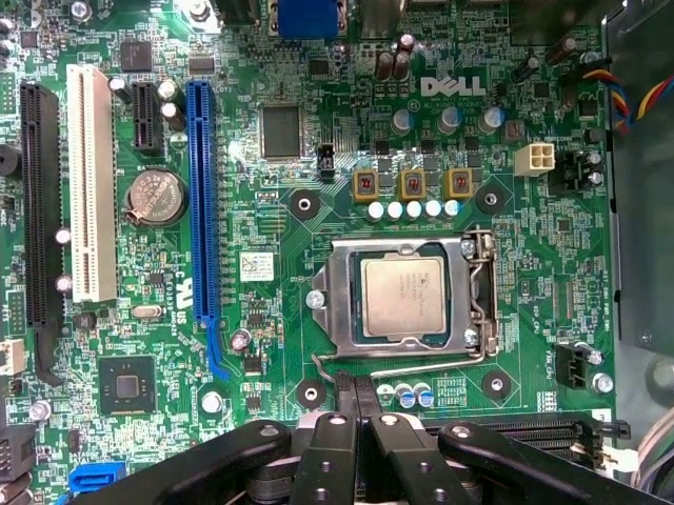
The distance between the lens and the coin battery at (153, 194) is 15.8cm.
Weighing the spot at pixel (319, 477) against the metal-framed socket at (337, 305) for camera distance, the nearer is the spot at pixel (319, 477).
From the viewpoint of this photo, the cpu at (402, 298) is 16.2cm away.
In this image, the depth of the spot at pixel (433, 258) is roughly 16.2cm.
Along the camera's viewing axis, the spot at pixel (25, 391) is 16.2cm out.
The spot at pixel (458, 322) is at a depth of 16.4cm.
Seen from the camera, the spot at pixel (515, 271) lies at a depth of 16.9cm.
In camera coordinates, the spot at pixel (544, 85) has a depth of 16.9cm.
